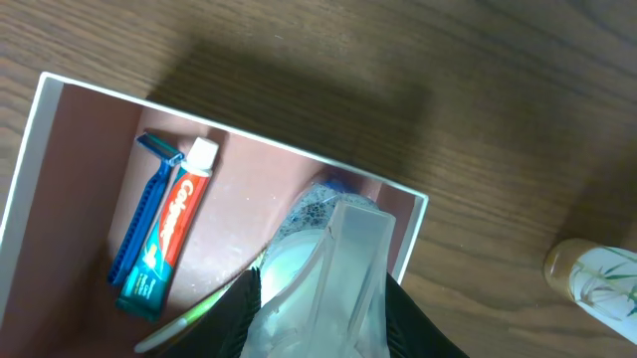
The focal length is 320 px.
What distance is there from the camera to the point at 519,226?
0.249m

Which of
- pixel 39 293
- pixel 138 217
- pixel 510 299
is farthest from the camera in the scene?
pixel 510 299

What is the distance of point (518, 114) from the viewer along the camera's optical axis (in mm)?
242

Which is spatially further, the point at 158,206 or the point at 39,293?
the point at 158,206

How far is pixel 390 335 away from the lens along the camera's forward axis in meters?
0.070

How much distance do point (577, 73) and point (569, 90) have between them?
0.014 m

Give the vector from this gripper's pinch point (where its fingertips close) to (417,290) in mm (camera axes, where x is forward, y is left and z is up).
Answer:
(159, -80, -54)

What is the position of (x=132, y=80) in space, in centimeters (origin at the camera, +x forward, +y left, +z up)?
(23.5, 13.4, 7.2)

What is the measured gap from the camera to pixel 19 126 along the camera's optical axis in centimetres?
23.7

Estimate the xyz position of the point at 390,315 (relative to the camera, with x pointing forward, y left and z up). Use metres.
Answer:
(0.070, -0.016, -0.030)

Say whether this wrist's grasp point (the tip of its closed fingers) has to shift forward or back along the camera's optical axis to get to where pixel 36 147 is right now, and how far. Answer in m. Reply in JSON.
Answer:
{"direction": "forward", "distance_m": 0.056}

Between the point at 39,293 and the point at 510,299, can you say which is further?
the point at 510,299

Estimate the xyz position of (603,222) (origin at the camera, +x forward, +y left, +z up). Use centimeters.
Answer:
(25.0, -22.5, -3.5)

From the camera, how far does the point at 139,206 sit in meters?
0.233

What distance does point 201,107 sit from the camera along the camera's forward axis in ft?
0.781

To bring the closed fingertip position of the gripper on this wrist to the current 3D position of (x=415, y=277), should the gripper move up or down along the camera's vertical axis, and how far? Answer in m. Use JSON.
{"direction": "down", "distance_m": 0.044}

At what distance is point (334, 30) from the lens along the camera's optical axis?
0.234 meters

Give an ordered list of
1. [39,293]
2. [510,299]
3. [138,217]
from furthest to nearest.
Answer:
[510,299] → [138,217] → [39,293]

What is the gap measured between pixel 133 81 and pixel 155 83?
0.016m

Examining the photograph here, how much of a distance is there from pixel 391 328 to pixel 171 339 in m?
0.240

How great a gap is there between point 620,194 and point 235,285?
0.307 m

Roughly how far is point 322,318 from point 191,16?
0.237m

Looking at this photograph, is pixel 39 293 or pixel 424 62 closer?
pixel 39 293

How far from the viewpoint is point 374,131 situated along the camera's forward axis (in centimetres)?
24.1

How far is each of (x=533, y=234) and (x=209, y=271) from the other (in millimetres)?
253

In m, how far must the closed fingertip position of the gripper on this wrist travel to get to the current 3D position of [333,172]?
0.152

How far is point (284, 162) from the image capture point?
9.45 inches
